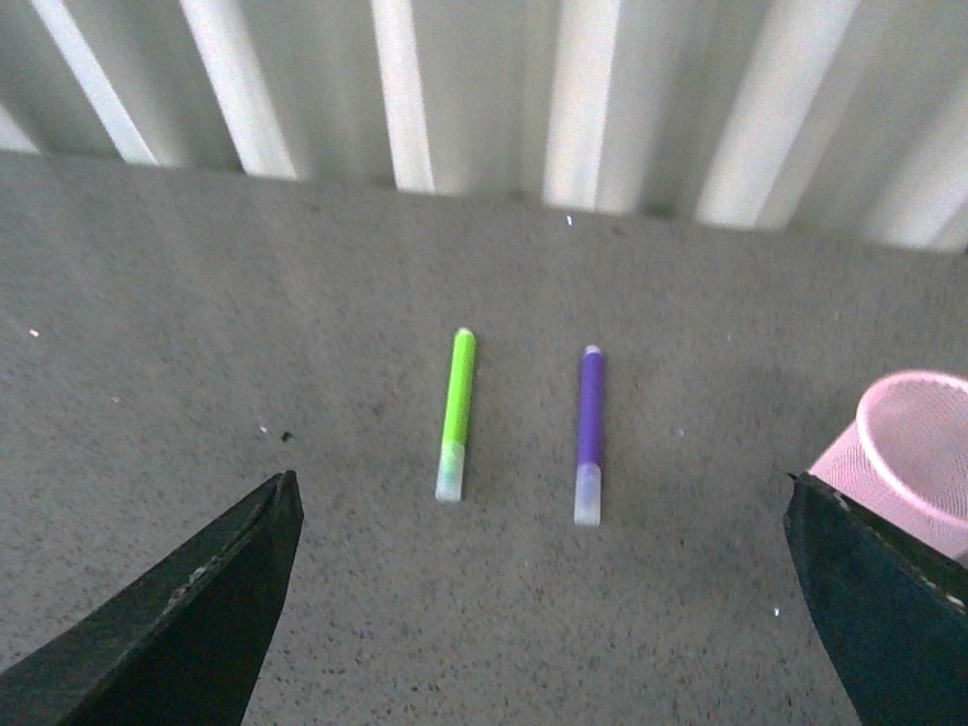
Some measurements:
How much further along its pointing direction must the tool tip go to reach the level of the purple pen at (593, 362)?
The purple pen at (593, 362) lies ahead of the gripper tips, along the gripper axis, by 0.302 metres.
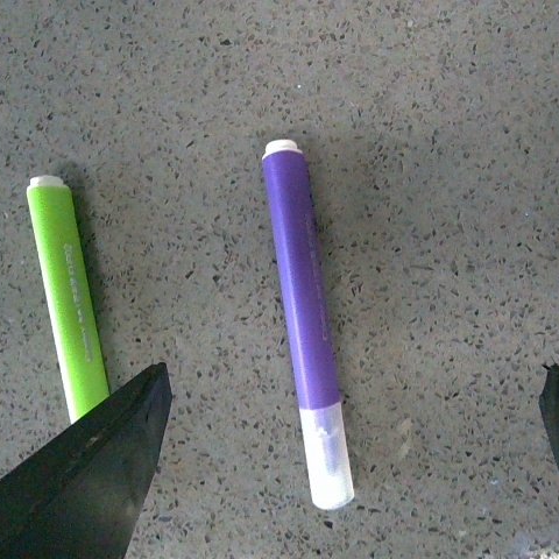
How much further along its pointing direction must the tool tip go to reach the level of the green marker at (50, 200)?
The green marker at (50, 200) lies ahead of the gripper tips, along the gripper axis, by 0.091 metres.
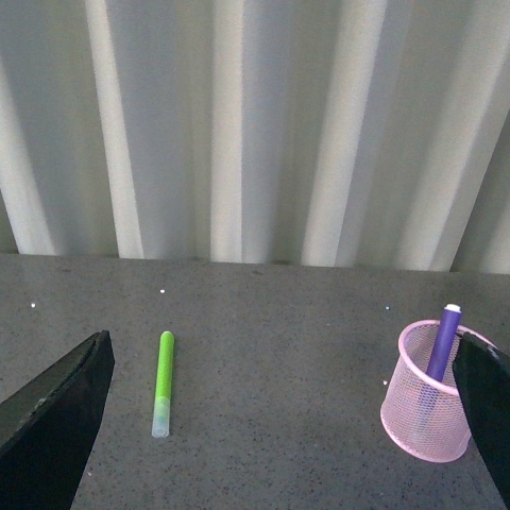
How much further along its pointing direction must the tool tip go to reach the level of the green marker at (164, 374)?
The green marker at (164, 374) lies ahead of the gripper tips, along the gripper axis, by 0.251 metres.
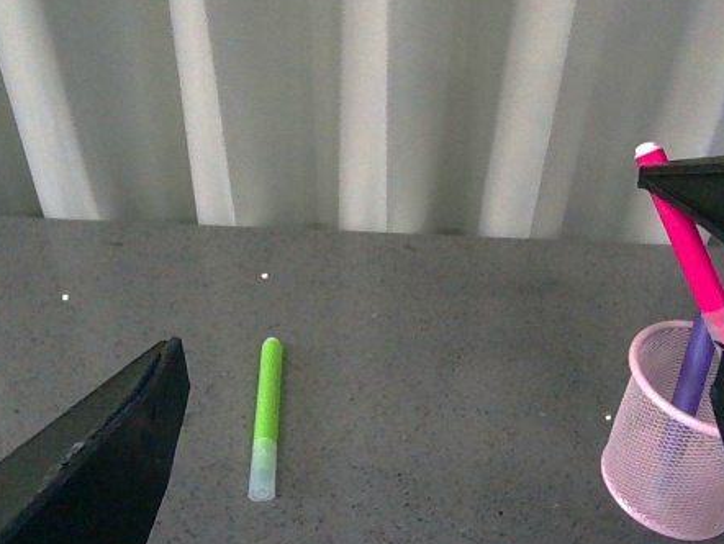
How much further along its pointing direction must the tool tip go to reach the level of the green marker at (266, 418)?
The green marker at (266, 418) lies ahead of the gripper tips, along the gripper axis, by 0.239 metres.
